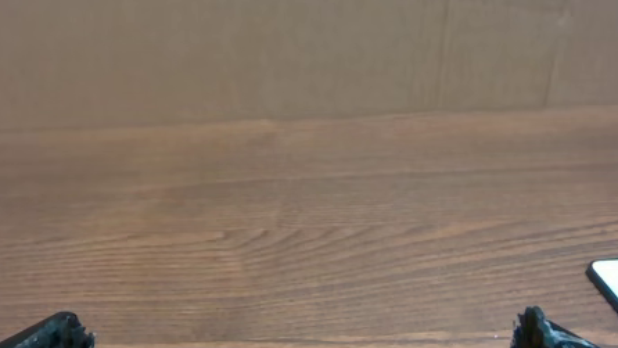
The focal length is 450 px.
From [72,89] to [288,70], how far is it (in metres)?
0.300

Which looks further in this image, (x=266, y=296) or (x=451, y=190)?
(x=451, y=190)

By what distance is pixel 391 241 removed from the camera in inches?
14.99

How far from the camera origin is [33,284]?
14.16 inches

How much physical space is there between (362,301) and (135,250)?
0.203 metres

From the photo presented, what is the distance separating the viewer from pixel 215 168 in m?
0.512

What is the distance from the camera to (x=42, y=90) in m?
0.618

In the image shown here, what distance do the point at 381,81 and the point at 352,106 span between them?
5.1 centimetres

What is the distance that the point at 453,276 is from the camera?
0.341 m

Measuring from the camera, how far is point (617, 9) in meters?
0.554

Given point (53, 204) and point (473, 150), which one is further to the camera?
point (473, 150)

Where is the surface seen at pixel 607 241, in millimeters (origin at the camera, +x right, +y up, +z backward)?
(244, -56, -366)

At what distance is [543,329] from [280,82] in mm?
547

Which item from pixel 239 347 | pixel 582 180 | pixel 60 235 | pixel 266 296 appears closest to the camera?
pixel 239 347

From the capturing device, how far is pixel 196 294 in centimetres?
33.9

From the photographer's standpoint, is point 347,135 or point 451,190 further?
point 347,135

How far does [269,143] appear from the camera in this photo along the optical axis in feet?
1.828

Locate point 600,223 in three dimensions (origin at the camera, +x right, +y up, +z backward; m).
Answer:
(0.252, -0.043, -0.386)

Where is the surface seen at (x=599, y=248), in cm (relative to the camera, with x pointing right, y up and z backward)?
(23.3, -6.0, -35.9)

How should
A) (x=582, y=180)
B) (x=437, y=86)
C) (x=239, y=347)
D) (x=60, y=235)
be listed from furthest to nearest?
(x=437, y=86), (x=582, y=180), (x=60, y=235), (x=239, y=347)

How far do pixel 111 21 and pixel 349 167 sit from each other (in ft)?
1.174

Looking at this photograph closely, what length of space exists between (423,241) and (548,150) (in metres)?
0.229

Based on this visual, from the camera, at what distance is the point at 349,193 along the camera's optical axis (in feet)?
1.474
